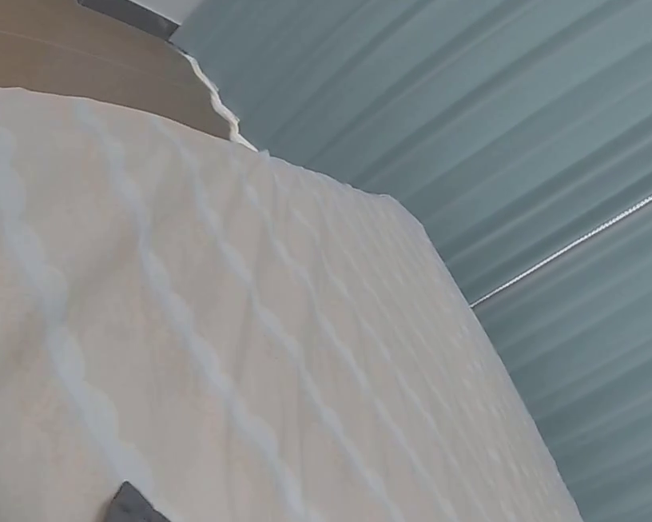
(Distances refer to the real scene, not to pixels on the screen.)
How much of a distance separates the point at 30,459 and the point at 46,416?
18 millimetres

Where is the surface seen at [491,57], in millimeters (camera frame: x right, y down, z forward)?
(539, -699, 1312)

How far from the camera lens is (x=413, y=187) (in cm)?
144.2

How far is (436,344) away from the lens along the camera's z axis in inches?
23.44

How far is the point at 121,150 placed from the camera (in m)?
0.256

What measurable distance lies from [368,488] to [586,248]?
1.252 metres

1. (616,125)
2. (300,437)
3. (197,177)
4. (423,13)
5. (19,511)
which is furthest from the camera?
(423,13)

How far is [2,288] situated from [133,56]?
159.8 cm

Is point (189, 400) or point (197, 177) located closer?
point (189, 400)

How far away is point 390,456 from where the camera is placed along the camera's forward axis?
0.980 feet

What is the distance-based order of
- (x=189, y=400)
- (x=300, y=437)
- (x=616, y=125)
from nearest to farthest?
1. (x=189, y=400)
2. (x=300, y=437)
3. (x=616, y=125)

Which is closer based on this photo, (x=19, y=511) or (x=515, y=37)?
(x=19, y=511)

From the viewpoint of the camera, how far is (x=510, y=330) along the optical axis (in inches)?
51.19

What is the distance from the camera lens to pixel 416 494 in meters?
0.294

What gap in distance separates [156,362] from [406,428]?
249 mm

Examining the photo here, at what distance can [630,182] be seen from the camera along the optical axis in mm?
1144

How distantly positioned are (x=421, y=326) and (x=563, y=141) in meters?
1.024

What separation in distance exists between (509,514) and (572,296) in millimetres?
980

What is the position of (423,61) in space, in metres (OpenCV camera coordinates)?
(0.330, -0.700, 1.404)

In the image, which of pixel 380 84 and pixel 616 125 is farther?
pixel 380 84

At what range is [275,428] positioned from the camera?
0.222m

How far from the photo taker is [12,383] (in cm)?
12.5

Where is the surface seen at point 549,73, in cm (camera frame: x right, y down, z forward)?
(70.7, -63.8, 123.9)
